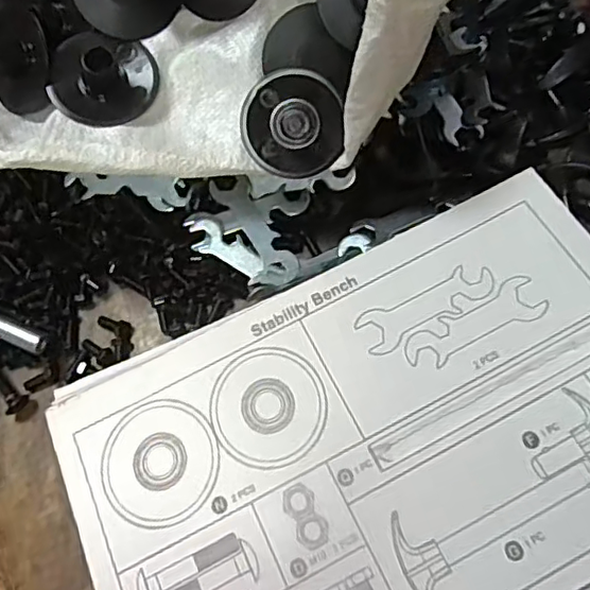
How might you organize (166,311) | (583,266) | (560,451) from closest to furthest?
(560,451) < (583,266) < (166,311)

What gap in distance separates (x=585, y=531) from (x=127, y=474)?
263mm

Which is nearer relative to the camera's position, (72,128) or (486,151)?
(72,128)

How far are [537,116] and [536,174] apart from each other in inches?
3.27

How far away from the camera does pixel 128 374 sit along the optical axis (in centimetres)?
41.7

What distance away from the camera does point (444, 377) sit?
394 millimetres

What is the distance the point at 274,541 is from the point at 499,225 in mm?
248

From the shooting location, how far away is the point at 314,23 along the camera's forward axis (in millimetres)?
392

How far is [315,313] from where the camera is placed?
0.41m

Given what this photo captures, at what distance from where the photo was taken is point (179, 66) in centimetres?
41.3

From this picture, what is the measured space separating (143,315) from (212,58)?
192 mm

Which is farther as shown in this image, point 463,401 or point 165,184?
point 165,184

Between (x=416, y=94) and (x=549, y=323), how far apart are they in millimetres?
197

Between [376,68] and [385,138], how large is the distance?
0.389ft

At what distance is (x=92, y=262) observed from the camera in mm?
462

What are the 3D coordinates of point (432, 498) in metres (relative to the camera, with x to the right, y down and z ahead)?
(0.078, 0.114, 0.368)

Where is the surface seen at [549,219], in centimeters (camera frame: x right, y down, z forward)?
(17.2, -5.2, 42.3)

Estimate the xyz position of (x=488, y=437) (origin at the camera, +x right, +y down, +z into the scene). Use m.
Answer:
(0.114, 0.083, 0.377)

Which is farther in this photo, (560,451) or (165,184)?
(165,184)

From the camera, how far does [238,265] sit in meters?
0.45

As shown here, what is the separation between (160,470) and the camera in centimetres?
38.7

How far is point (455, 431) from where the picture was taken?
382 mm

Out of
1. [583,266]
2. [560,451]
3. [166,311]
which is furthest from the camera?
[166,311]
